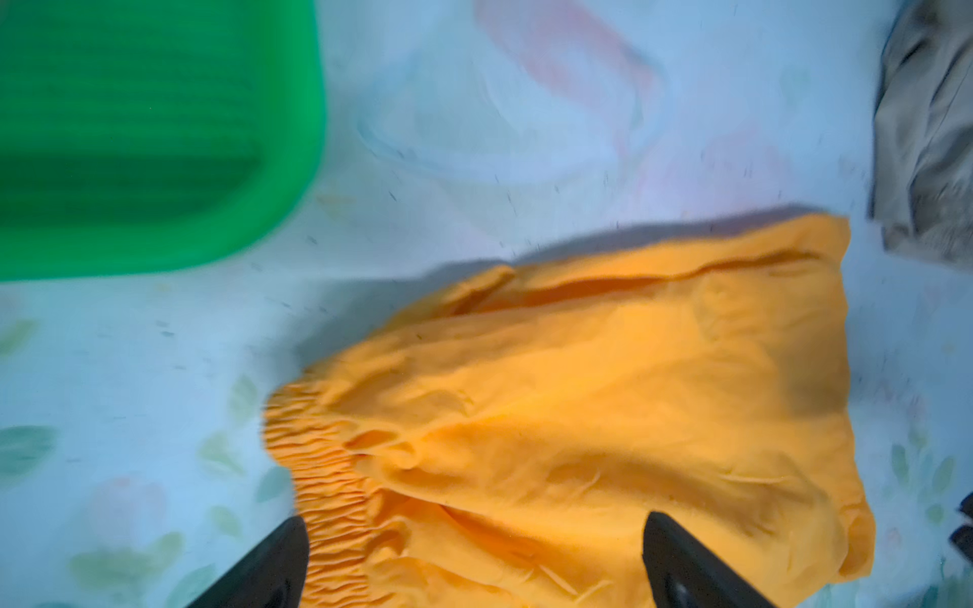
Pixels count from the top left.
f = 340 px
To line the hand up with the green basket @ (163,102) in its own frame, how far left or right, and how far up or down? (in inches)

You'd move 7 in left and 4 in up.

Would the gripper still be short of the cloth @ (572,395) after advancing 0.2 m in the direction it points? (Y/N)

N

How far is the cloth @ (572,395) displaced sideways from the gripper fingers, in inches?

About 3 in right.

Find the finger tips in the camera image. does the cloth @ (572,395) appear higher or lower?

The cloth @ (572,395) is higher in the camera image.

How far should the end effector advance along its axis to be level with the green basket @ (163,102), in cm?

Close to 17 cm.

